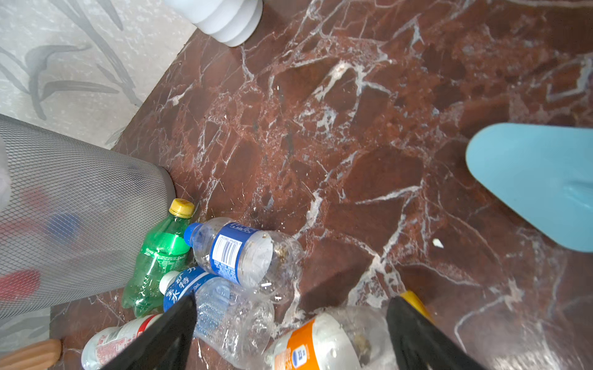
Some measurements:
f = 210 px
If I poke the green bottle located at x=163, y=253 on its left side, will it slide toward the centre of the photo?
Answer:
Yes
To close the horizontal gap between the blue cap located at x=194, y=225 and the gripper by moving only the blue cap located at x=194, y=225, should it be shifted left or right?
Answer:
Right
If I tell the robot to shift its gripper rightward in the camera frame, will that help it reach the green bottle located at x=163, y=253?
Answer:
No
